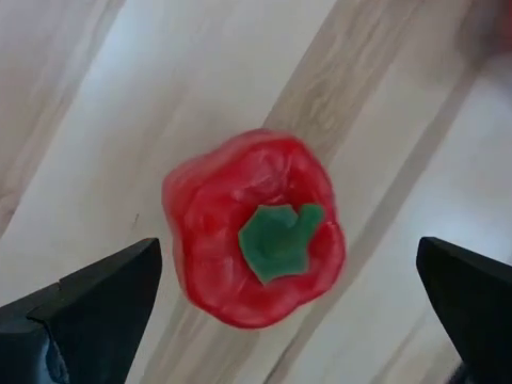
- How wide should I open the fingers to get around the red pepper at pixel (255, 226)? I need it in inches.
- roughly 2.5 inches
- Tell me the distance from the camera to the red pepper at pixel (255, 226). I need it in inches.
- roughly 4.8 inches
